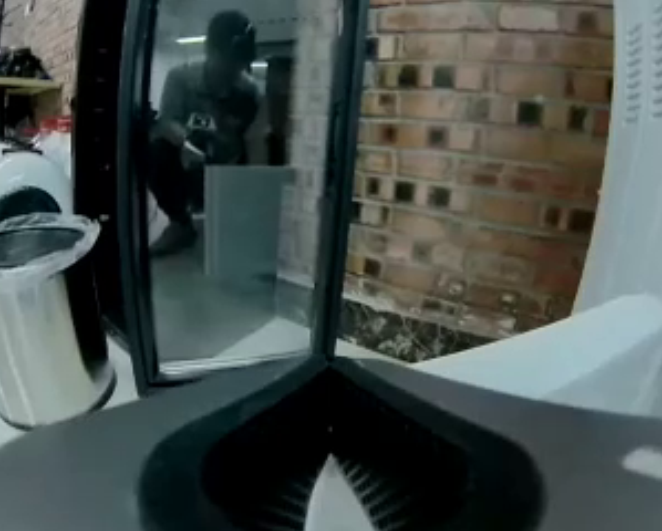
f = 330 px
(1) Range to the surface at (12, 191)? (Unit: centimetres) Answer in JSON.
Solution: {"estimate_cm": 58.8}
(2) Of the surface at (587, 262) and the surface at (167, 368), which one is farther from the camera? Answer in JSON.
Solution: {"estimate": "surface at (167, 368)"}
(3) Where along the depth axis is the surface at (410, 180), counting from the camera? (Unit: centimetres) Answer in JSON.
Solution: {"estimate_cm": 65.9}
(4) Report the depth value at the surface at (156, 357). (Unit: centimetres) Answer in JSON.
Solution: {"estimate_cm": 54.9}
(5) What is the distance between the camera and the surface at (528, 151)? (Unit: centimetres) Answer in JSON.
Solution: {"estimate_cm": 53.2}
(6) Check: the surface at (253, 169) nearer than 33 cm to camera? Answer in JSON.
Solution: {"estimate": false}
